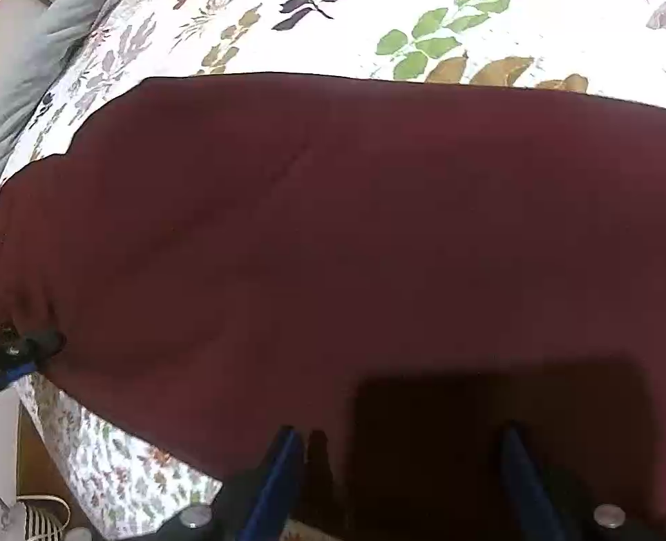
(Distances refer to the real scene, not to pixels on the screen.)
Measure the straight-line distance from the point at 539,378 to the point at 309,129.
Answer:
14.2 cm
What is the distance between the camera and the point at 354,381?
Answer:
14.7 cm
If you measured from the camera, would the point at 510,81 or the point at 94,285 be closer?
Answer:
the point at 510,81
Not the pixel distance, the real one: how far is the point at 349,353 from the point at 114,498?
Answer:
21.9 cm
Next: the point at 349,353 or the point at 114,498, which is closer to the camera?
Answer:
the point at 349,353
